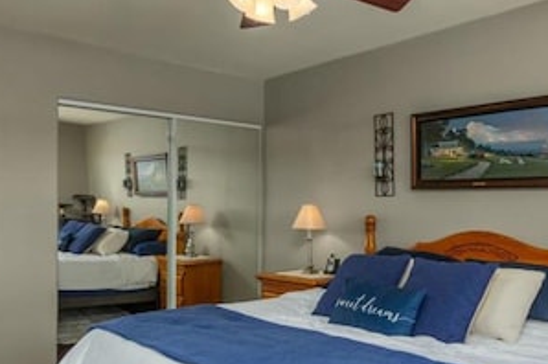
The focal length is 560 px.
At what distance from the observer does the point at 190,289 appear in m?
5.04

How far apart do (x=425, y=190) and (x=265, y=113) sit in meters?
2.11

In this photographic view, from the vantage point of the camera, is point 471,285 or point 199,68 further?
point 199,68

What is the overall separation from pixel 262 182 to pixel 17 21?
2.47 meters

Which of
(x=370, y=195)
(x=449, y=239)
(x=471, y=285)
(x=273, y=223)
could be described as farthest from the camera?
(x=273, y=223)

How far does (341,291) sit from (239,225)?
93.3 inches

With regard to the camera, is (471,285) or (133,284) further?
(133,284)

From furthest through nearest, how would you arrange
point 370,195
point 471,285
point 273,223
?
point 273,223 > point 370,195 > point 471,285

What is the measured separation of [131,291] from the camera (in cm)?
486

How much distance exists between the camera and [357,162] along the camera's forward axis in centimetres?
450

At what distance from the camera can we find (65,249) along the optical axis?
439 cm

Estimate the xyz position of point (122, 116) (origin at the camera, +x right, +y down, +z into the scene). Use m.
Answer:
(-1.20, -0.52, 4.66)

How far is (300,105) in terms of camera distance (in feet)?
16.7

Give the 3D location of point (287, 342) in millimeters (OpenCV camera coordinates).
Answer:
(65, 690, 2370)

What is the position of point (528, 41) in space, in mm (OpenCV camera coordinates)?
(1599, -879, 3387)

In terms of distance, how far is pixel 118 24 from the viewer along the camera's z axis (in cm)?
397

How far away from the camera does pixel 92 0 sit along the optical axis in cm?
352

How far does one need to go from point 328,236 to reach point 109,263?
1.82m

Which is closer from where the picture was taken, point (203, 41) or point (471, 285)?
point (471, 285)

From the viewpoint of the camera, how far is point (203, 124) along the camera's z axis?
512 centimetres

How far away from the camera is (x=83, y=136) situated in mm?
4490

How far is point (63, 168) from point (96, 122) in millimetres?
456

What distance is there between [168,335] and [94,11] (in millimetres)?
2231
